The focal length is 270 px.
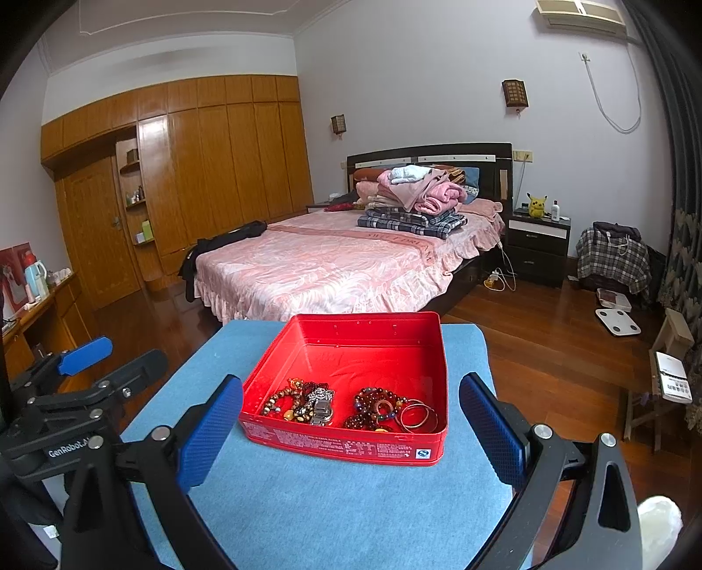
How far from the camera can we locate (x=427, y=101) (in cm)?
196.6

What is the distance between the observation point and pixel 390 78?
207.7 cm

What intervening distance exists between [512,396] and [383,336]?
771 mm

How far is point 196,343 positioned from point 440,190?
1.788 m

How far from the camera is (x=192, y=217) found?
2.629 meters

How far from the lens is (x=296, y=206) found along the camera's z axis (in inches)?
141.45

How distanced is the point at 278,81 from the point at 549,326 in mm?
4115

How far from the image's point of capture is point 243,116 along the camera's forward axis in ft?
8.637

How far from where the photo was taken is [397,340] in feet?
1.451

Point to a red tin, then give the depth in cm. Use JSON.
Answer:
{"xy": [351, 447], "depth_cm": 25.0}

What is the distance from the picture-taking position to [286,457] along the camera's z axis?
10.95 inches

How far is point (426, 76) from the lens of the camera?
5.968 feet

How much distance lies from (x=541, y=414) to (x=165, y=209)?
11.545 ft

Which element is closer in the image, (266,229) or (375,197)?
(375,197)

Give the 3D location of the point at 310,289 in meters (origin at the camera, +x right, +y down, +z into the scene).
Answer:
(-0.129, -0.033, 0.849)

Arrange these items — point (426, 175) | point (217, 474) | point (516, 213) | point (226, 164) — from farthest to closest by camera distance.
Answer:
point (226, 164), point (516, 213), point (426, 175), point (217, 474)

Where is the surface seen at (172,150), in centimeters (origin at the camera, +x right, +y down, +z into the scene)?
(-200.9, -167.7, 219.6)

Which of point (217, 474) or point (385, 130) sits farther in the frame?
point (385, 130)

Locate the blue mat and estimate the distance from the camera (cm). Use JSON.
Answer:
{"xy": [333, 517], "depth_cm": 20.4}
